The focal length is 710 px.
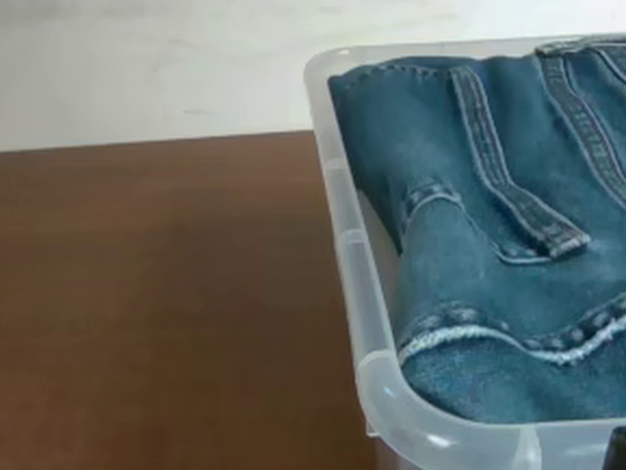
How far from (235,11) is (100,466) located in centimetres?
39.4

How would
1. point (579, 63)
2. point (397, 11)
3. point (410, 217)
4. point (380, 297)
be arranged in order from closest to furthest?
point (380, 297)
point (410, 217)
point (579, 63)
point (397, 11)

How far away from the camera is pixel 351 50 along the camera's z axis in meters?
0.375

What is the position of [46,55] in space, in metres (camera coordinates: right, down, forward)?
(-0.227, -0.153, 0.581)

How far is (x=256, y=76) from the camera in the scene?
1.992 feet

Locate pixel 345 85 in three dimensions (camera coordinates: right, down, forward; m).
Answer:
(0.015, -0.071, 0.337)

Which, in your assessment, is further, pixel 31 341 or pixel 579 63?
pixel 31 341

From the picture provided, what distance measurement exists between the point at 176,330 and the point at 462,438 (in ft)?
0.878

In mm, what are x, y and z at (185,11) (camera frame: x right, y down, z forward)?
(-107, -185, 574)

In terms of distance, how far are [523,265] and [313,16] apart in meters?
0.403

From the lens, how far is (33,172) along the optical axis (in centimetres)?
57.8

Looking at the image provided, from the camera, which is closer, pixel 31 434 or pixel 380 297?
pixel 380 297

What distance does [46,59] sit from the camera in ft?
1.909

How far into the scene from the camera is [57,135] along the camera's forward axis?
617 millimetres

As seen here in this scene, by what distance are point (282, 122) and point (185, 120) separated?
3.44 inches

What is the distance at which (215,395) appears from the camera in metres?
0.352

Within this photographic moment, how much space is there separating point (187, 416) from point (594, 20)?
1.591ft

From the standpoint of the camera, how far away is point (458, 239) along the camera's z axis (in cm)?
21.5

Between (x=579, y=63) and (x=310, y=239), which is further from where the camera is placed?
(x=310, y=239)

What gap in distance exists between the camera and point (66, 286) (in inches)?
17.06

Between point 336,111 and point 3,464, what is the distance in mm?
221

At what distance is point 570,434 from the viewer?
0.494 feet

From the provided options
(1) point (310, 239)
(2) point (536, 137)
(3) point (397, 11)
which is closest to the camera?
(2) point (536, 137)
